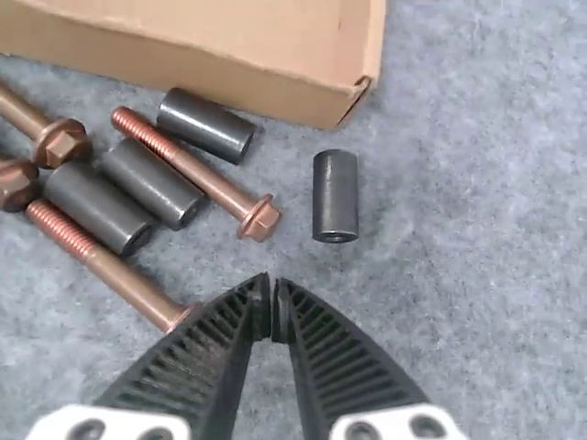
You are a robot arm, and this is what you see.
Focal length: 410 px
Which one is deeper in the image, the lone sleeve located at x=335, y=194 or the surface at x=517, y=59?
The surface at x=517, y=59
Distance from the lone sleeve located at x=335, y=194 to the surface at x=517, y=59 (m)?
0.144m
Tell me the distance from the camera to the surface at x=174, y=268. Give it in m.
0.155m
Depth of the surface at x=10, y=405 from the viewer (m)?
0.131m
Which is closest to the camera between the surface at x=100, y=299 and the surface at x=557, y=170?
The surface at x=100, y=299
